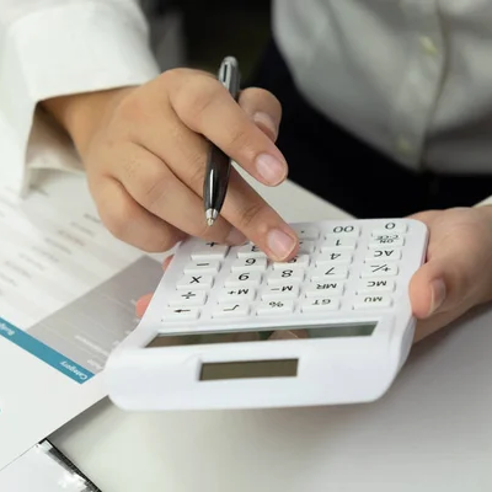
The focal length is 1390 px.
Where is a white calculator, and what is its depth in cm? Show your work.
Pixel: (274, 322)
Edge pixels: (105, 374), (422, 261)
Size in pixels = √((422 - 105)² + (374 - 261)²) = 337 px
Physical size ≈ 12.8 cm
Distance from the camera = focal length · physical size / size in pixels = 1390 · 12.8 / 337 = 52.8 cm
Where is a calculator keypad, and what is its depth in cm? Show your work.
Pixel: (295, 279)
Edge pixels: (170, 297), (404, 257)
Size in pixels = √((404 - 170)² + (297 - 257)²) = 237 px
Physical size ≈ 9.6 cm
Distance from the camera = focal length · physical size / size in pixels = 1390 · 9.6 / 237 = 56.3 cm
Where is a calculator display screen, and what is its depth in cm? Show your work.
Pixel: (262, 335)
Edge pixels: (146, 347), (375, 327)
Size in pixels = √((375 - 146)² + (347 - 327)²) = 230 px
Physical size ≈ 8.7 cm
Distance from the camera = focal length · physical size / size in pixels = 1390 · 8.7 / 230 = 52.6 cm
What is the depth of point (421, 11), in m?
0.73
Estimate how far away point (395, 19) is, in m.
0.77
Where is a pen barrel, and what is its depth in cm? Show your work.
Pixel: (217, 180)
Edge pixels: (213, 208), (219, 149)
Size in pixels = √((219 - 213)² + (208 - 149)²) = 59 px
Physical size ≈ 2.5 cm
Distance from the camera = focal length · physical size / size in pixels = 1390 · 2.5 / 59 = 58.9 cm
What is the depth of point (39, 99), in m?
0.69
